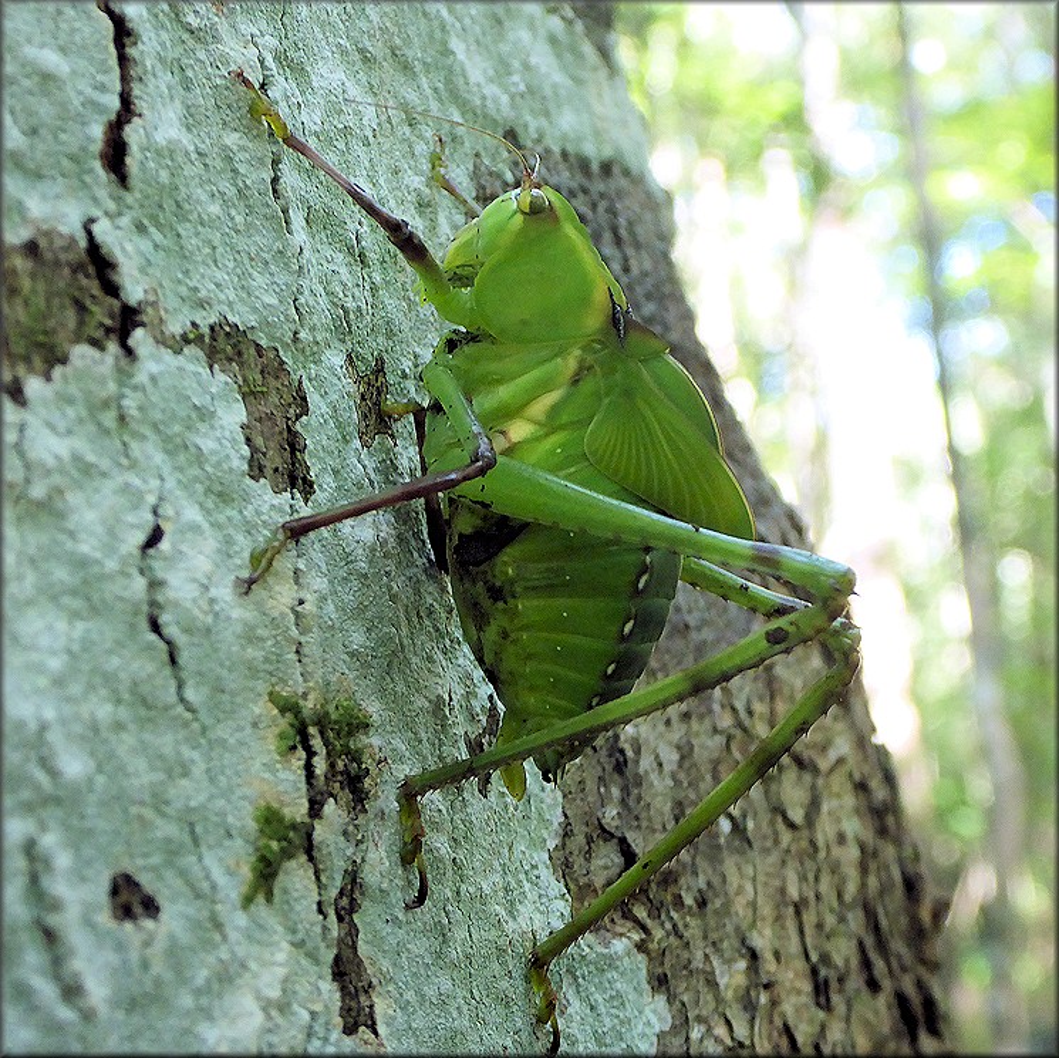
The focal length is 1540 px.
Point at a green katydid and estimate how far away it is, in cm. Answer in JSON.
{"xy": [576, 512], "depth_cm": 14.3}
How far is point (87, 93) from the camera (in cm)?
12.1
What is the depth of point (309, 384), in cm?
13.9
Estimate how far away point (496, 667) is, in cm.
14.6
